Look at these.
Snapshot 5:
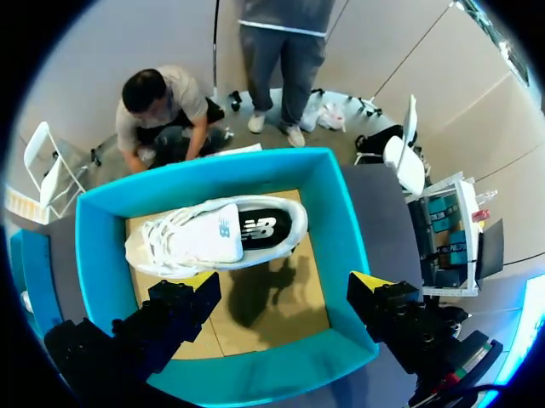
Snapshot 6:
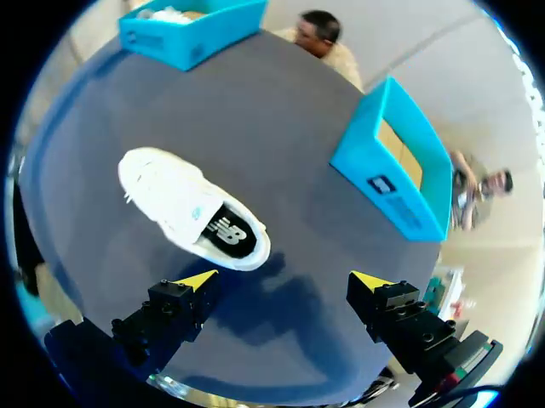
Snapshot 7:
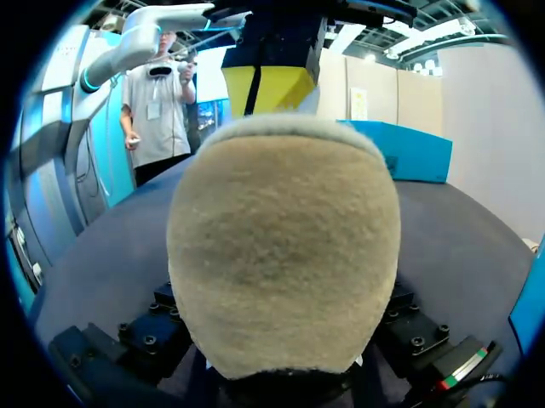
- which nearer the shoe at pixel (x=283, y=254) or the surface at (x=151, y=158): the shoe at pixel (x=283, y=254)
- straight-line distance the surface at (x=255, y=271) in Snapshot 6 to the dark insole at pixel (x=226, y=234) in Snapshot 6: 0.096 m
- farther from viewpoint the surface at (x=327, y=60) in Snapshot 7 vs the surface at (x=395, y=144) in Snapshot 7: the surface at (x=327, y=60) in Snapshot 7
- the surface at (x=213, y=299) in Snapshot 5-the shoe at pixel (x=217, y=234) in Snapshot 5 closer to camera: the surface at (x=213, y=299) in Snapshot 5
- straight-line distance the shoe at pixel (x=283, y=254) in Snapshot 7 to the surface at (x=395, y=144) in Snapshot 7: 0.438 m
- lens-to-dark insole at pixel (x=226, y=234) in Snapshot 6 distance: 0.259 m
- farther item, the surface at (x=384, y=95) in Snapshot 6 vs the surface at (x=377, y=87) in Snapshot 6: the surface at (x=377, y=87) in Snapshot 6
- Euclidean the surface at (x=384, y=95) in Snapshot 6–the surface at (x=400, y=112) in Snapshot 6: 0.189 m
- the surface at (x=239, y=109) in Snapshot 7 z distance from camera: 0.071 m
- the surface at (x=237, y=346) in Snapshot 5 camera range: 0.241 m
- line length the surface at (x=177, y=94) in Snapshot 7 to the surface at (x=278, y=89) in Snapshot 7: 1.118 m
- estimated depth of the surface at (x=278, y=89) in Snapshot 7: 0.062 m
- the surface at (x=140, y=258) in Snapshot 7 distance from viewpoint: 0.154 m
